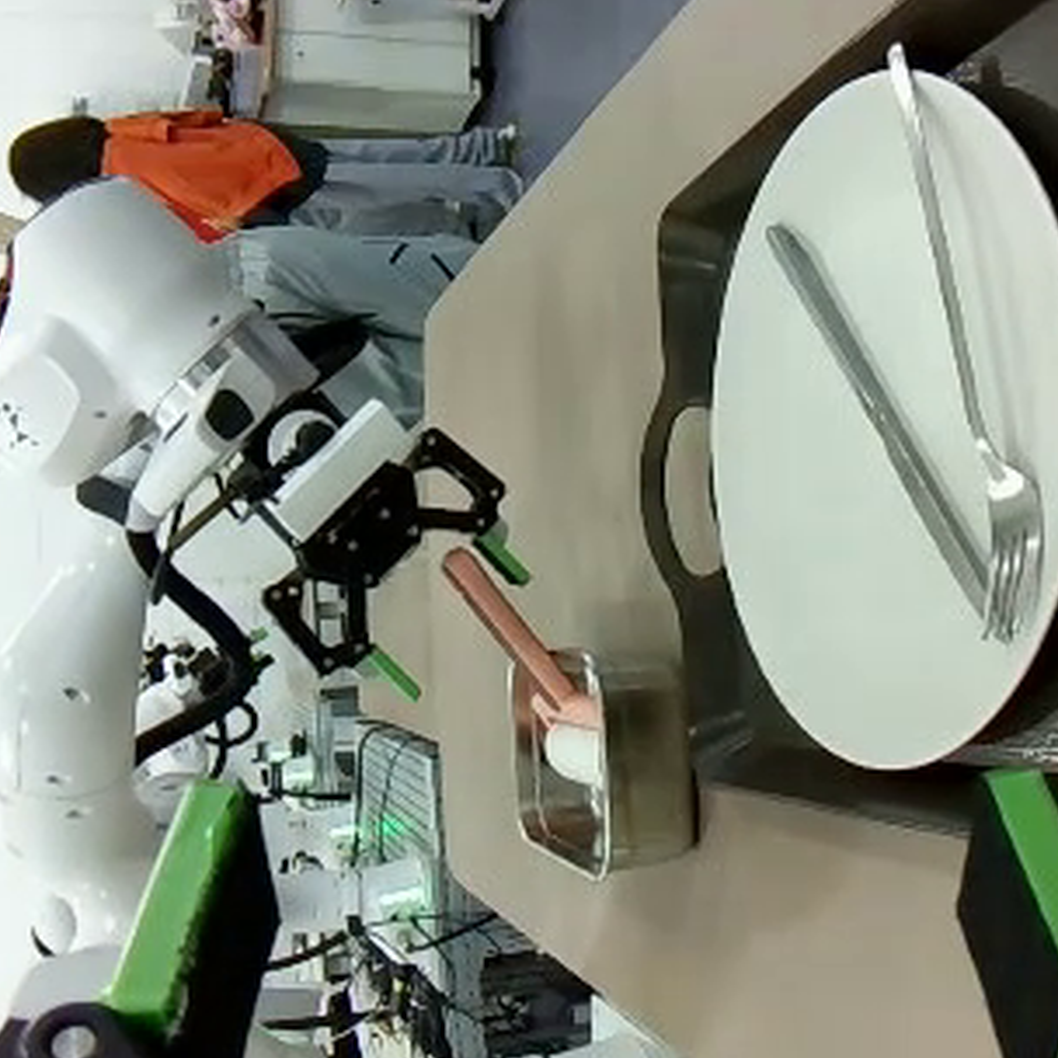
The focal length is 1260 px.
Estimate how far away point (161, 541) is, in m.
0.672
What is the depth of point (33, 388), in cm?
64.0
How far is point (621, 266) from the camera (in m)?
0.777
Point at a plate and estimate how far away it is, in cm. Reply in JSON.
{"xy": [850, 523], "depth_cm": 49.4}
